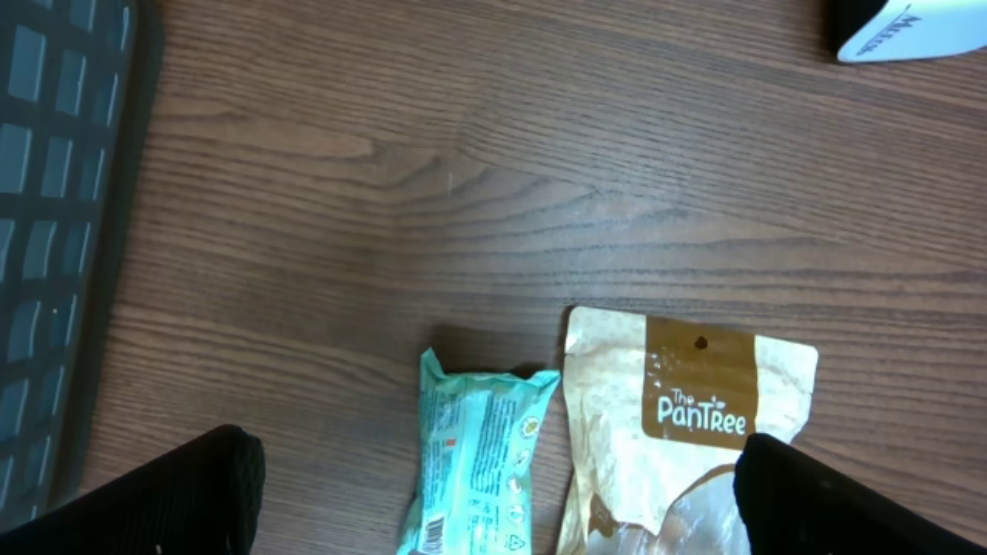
If the image were rotated by 180 degrees, would the green packet at pixel [481, 409] lie to the right or left of the PanTree pouch at pixel [680, 386]?
right
From the wrist camera's view, on which side of the gripper, right or left, could another object sit while sharing the PanTree pouch at pixel [680, 386]'s side?
right
